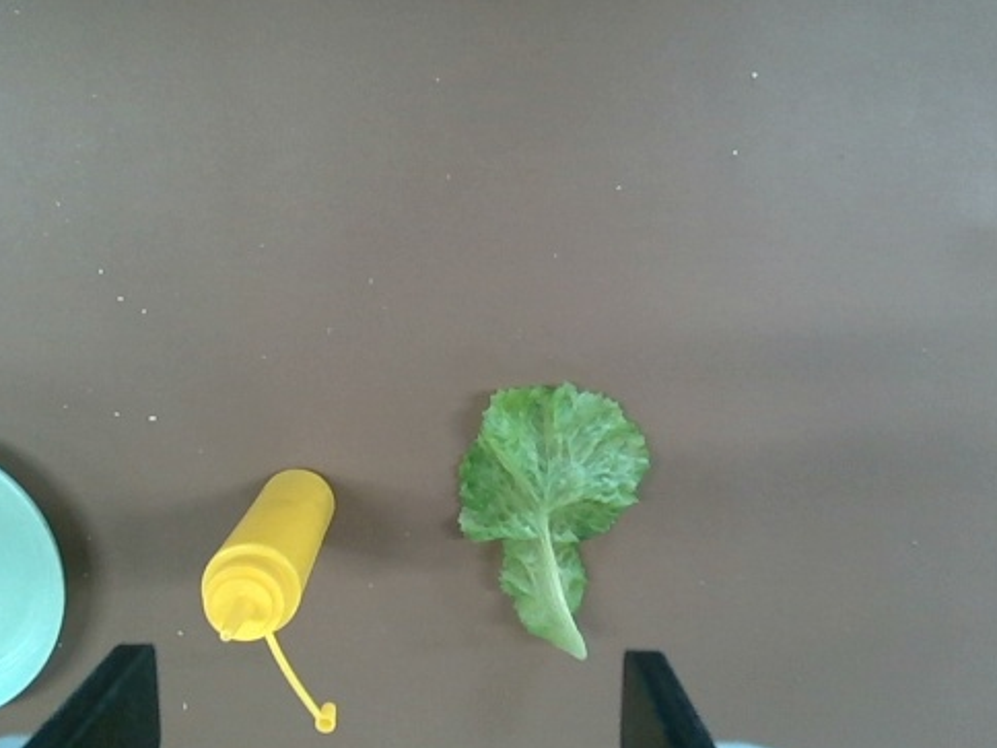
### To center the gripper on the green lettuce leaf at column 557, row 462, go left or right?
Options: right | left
right

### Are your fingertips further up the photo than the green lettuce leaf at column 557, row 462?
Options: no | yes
no

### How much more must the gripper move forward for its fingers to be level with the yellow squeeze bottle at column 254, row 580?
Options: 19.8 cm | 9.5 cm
19.8 cm

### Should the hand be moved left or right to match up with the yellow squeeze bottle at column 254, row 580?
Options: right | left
left

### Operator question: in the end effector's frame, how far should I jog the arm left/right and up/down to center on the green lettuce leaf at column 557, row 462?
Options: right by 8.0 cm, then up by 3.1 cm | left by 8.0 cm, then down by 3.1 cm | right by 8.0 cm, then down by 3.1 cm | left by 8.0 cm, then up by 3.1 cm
right by 8.0 cm, then down by 3.1 cm

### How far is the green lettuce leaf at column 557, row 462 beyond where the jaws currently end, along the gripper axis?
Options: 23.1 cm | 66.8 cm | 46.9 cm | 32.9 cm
32.9 cm

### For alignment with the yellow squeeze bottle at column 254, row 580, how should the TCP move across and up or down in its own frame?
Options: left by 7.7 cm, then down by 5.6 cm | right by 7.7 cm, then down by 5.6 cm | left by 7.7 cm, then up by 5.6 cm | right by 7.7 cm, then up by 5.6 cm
left by 7.7 cm, then down by 5.6 cm

